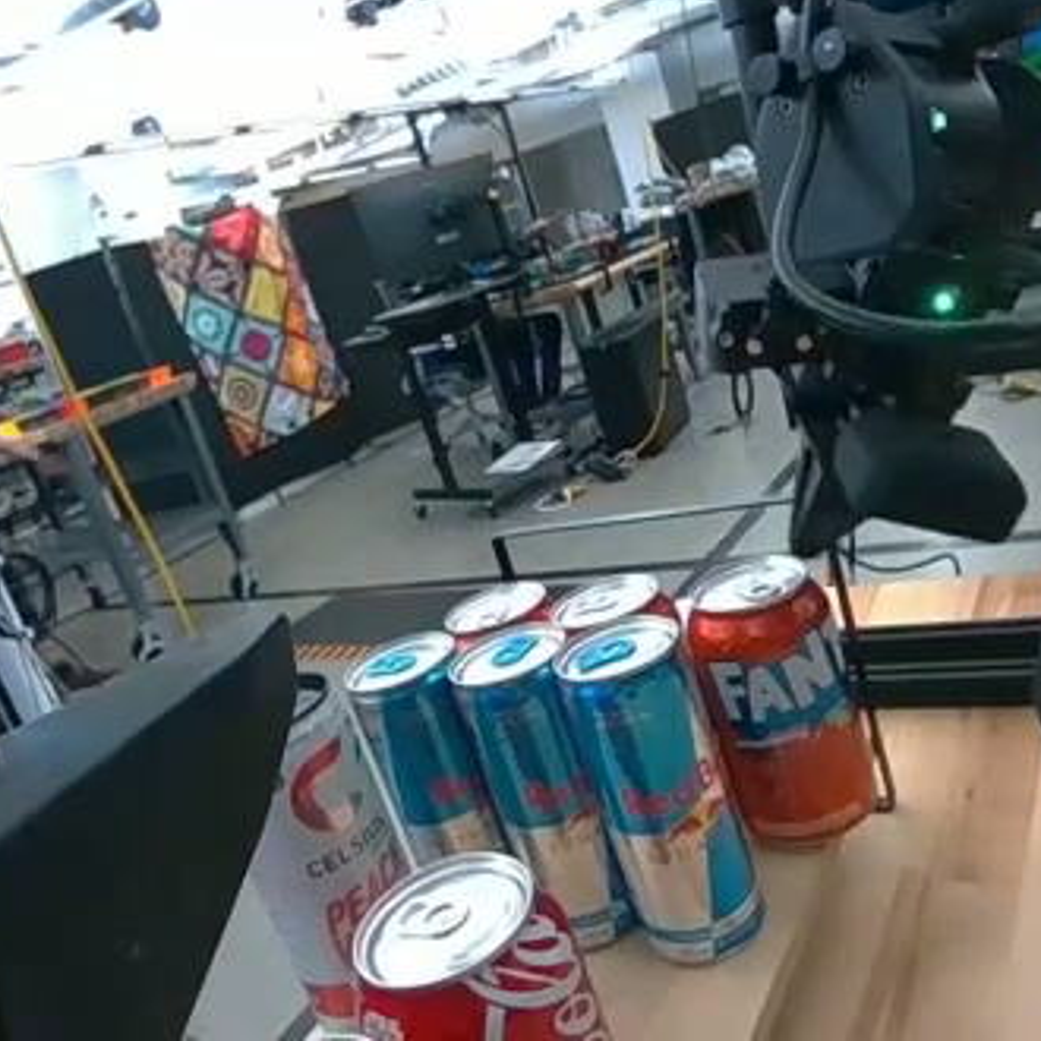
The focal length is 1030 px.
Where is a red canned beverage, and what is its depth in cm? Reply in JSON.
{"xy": [326, 862], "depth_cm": 38.3}
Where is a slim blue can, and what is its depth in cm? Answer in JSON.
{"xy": [635, 711], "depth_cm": 38.5}
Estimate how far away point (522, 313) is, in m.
4.50
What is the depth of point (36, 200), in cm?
509.7
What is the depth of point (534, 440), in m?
4.88
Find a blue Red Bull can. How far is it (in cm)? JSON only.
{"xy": [499, 676], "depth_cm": 41.2}
